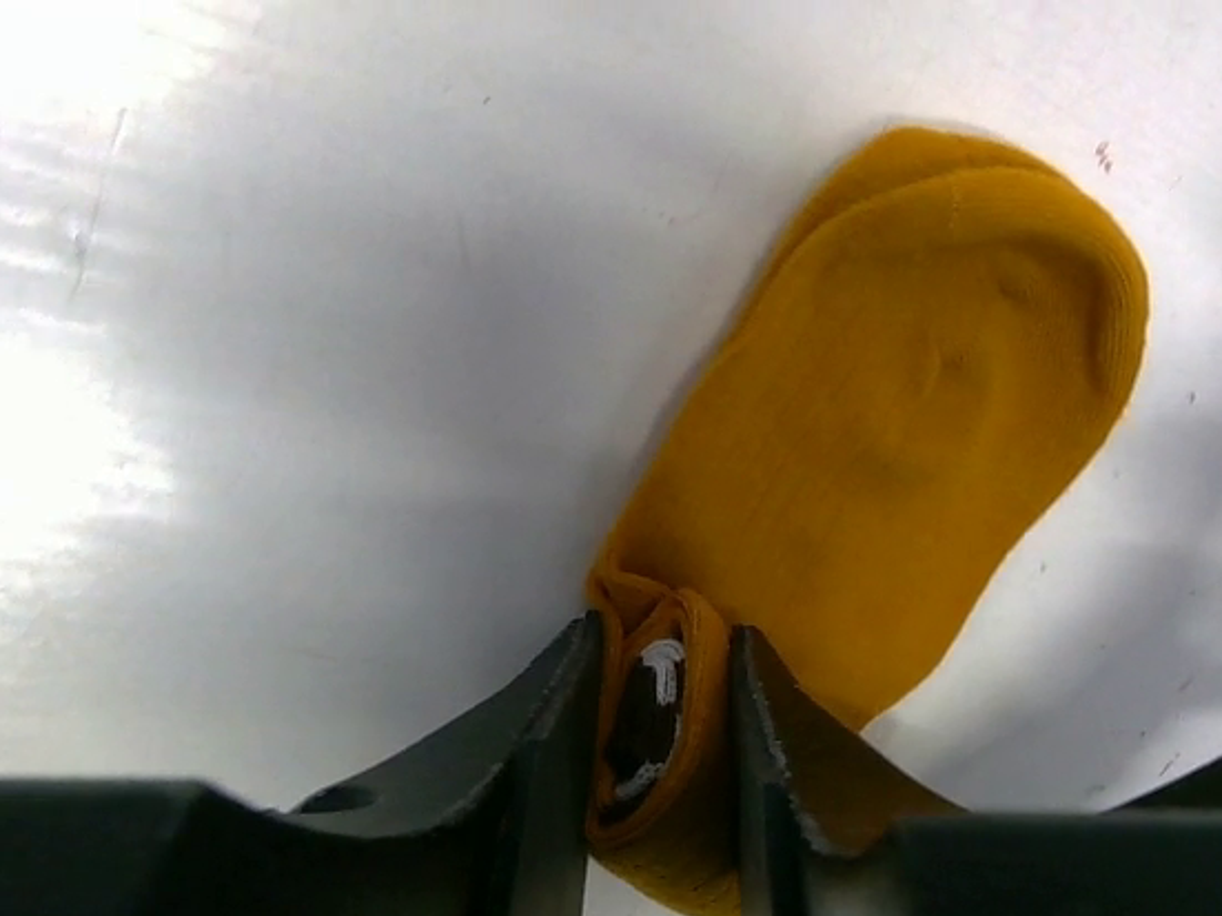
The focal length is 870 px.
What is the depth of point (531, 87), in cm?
11.9
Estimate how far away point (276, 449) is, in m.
0.12
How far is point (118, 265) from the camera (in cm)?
10.6
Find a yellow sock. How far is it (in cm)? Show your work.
Pixel: (923, 367)
Edges: (595, 803), (1062, 178)
Size in the image = sqrt((1062 - 595)^2 + (803 - 178)^2) = 780 px
Real size: about 13.5 cm
Depth = focal length * real size / size in the image = 870 * 13.5 / 780 = 15.1 cm
